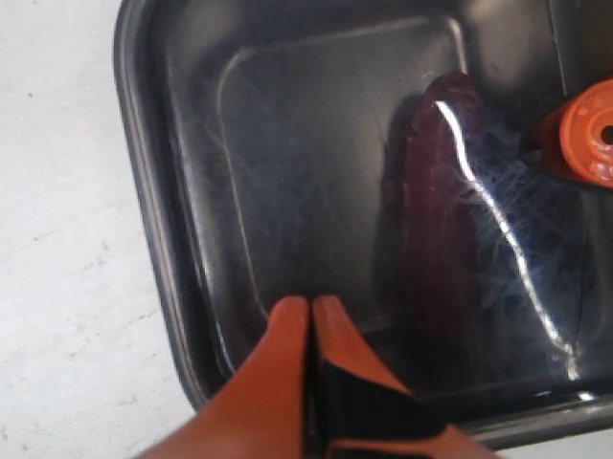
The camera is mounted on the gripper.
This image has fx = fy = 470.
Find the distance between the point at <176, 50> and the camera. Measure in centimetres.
18.2
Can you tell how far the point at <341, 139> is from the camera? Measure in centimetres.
18.7
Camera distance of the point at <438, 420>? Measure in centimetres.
6.8
